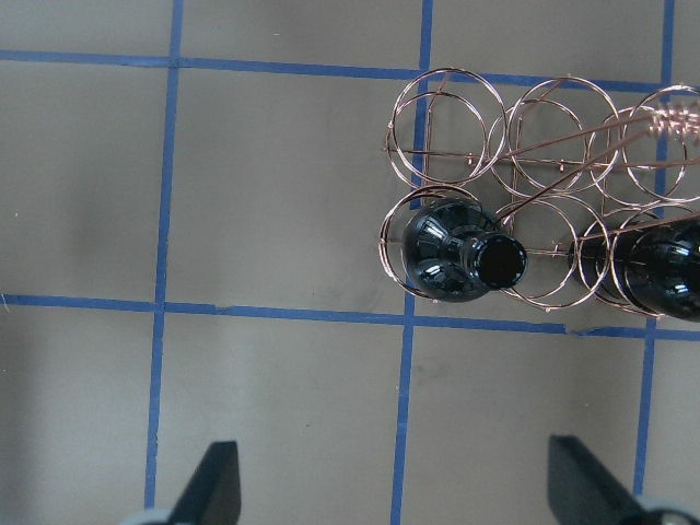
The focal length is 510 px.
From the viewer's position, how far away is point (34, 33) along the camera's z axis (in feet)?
1.598

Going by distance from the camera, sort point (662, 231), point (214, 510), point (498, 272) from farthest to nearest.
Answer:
point (662, 231) → point (498, 272) → point (214, 510)

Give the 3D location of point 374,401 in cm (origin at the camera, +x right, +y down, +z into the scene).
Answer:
(1.8, 14.0, 49.6)

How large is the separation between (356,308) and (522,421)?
0.197 meters

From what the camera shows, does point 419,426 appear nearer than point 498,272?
No

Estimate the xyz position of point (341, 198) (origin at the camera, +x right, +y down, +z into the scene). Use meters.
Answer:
(-0.014, -0.059, 0.491)

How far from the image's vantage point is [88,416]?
49.7 centimetres

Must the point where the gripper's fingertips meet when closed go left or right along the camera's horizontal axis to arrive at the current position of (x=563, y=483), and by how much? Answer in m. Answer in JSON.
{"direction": "right", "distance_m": 0.045}

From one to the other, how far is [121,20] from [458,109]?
0.337m

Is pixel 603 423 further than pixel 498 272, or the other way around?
pixel 603 423

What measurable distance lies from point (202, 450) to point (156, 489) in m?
0.061

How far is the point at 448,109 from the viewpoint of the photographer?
48.8cm

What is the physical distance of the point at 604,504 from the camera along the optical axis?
11.3 centimetres

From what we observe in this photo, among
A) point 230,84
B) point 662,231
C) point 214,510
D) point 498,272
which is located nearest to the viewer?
point 214,510

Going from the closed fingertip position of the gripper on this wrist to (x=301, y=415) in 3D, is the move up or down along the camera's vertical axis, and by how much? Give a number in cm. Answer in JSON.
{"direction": "down", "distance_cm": 9.3}

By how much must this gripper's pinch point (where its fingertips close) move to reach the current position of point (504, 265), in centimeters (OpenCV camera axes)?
(6.0, -5.7, 8.1)

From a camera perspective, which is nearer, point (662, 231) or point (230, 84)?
point (662, 231)

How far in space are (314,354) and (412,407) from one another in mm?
109

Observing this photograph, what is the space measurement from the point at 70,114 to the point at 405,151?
1.072ft

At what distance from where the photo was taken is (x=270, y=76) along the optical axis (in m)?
0.488

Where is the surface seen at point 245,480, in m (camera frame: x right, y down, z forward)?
(-0.110, 0.219, 0.498)

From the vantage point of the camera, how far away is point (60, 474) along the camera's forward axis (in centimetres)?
49.9

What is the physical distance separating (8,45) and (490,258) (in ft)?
1.694

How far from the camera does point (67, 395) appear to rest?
49.7 centimetres

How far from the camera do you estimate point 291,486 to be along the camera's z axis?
49.8cm

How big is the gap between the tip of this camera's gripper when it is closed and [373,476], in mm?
372

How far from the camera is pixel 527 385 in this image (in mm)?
495
